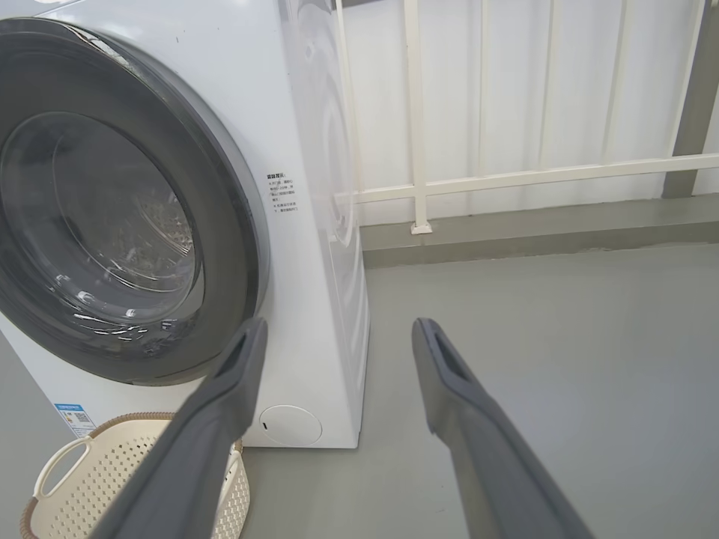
Seen from the camera, the white railing seen at [560, 173] lies further off than the surface at [165, 30] by about 74.9 cm.
Seen from the camera, the surface at [296, 256] lies at a depth of 42.7 cm.
The surface at [352, 462] has a depth from the camera of 58.0 cm.
Measured point to point, the white railing seen at [560, 173] and the surface at [296, 256] are 94.4 cm apart.
